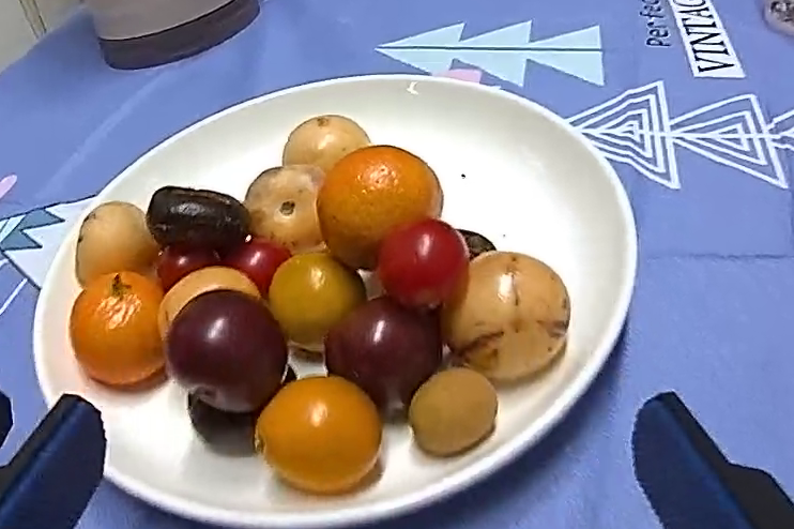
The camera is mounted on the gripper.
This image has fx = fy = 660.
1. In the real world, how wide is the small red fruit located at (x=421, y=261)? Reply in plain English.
Approximately 3 cm.
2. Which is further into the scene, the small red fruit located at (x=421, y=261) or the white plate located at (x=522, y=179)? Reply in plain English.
Looks like the white plate.
